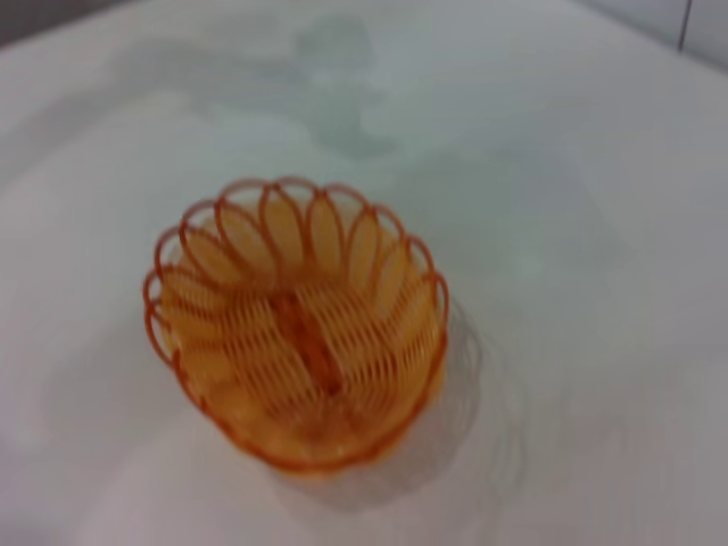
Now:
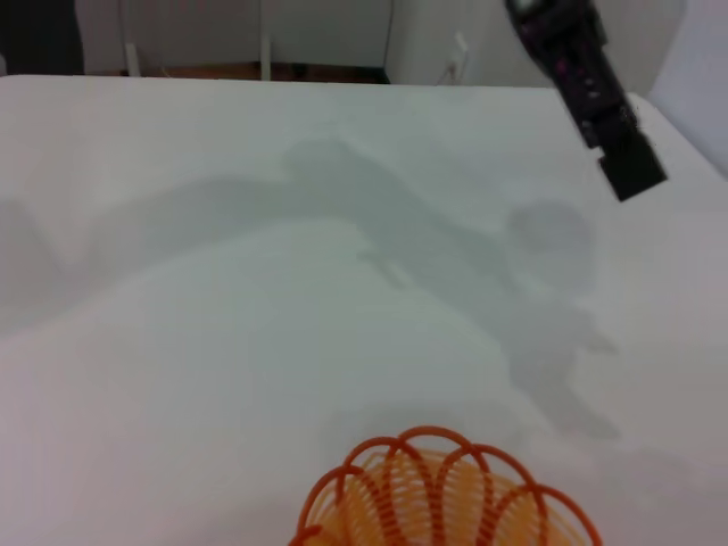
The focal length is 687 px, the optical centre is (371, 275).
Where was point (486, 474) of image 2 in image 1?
[289, 200]
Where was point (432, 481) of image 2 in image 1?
[256, 221]
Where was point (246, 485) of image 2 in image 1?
[138, 287]
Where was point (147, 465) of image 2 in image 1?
[60, 301]
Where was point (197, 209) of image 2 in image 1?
[44, 130]
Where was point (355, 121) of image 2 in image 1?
[159, 18]
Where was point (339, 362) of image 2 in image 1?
[189, 191]
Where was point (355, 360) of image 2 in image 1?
[201, 185]
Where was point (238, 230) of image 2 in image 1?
[82, 132]
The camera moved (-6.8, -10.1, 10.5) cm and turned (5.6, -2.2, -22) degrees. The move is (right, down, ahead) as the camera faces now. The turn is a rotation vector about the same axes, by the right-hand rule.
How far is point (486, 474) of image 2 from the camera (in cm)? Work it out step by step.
Match in image 1: (289, 200)
Lens distortion: small
Without the rotation = (289, 200) rotated by (-5.6, 2.2, 22) degrees = (337, 246)
Disparity in y = 246 - 474 = -228 px
Pixels from centre = 246 - 275 = -29 px
Depth = (focal length * move down - pixels from centre * move ahead) / disparity = (687 * (-10.1) - (-29) * 10.5) / (-228) = (-6938.7 - (-304.5)) / (-228) = -6634.2 / (-228) = 29.1 cm
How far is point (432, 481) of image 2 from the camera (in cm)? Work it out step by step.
Match in image 1: (256, 221)
Lens distortion: small
Without the rotation = (256, 221) rotated by (-5.6, 2.2, 22) degrees = (298, 253)
Disparity in y = 253 - 481 = -228 px
Pixels from centre = 253 - 275 = -22 px
Depth = (focal length * move down - pixels from centre * move ahead) / disparity = (687 * (-10.1) - (-22) * 10.5) / (-228) = (-6938.7 - (-231)) / (-228) = -6707.7 / (-228) = 29.4 cm
